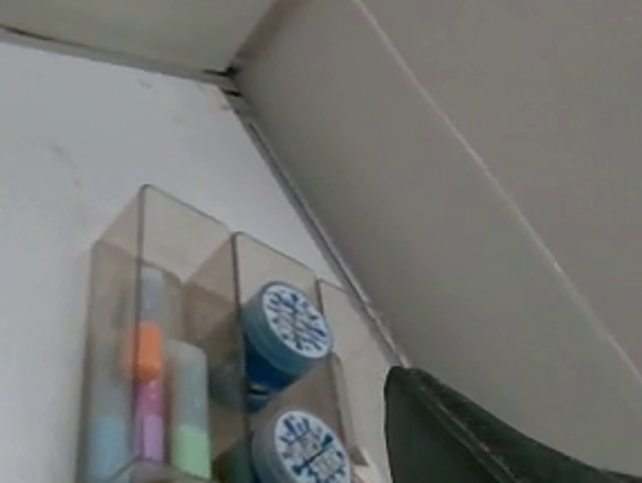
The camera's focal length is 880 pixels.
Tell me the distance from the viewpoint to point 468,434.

11.0 cm.

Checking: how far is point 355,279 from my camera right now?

89.9 cm.

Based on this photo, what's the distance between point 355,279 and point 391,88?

19.1 cm.

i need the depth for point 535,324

79.8 cm.

